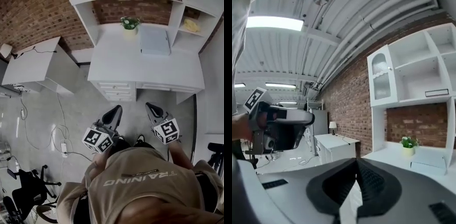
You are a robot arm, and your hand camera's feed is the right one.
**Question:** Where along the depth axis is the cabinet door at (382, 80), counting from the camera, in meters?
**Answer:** 0.686 meters.

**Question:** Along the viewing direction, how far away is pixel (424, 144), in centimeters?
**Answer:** 49.3 centimeters.

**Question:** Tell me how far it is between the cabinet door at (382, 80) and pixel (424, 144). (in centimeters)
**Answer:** 79.8 centimeters.

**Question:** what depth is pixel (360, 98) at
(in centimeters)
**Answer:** 138.8 centimeters.

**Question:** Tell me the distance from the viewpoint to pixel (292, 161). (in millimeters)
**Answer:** 1870 millimeters.

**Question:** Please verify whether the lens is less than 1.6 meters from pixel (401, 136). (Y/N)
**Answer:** Y.

